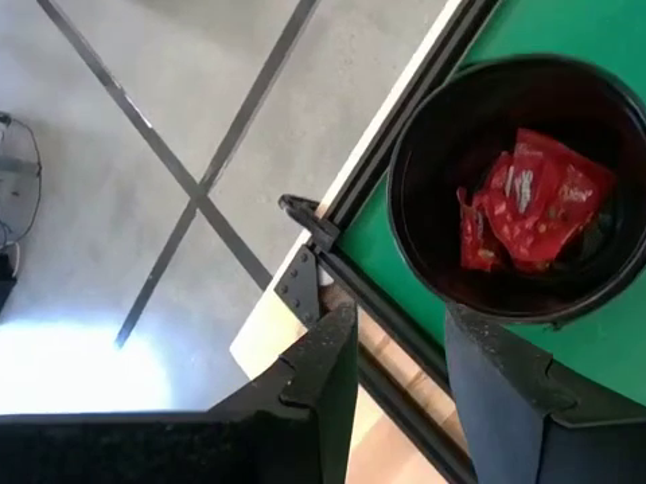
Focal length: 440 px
Input: Give me the depth of the black bowl at x=629, y=256.
Output: Roughly 200 mm
Input: Which one is farther, camera-wise: the spot at pixel x=185, y=421 or the spot at pixel x=164, y=288?
Output: The spot at pixel x=164, y=288
Input: Tell me how far into the scene the spot at pixel x=275, y=86 sits, measured from the camera.
Output: Roughly 1619 mm
Input: Work out how far the black bowl at x=629, y=256 is from the spot at pixel x=185, y=421.
Output: Roughly 230 mm
